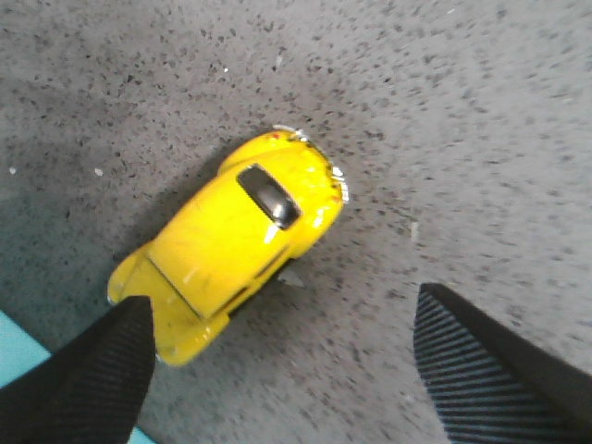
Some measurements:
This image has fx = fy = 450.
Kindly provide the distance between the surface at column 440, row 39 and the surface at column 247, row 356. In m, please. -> About 0.163 m.
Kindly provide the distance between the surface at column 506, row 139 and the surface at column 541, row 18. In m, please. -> About 0.049 m.
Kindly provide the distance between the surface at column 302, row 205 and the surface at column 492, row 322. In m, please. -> About 0.093 m.
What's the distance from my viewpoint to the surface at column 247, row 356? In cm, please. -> About 21.2 cm.
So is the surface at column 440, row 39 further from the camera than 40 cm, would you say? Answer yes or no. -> No.
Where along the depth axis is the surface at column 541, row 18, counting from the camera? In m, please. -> About 0.180 m.
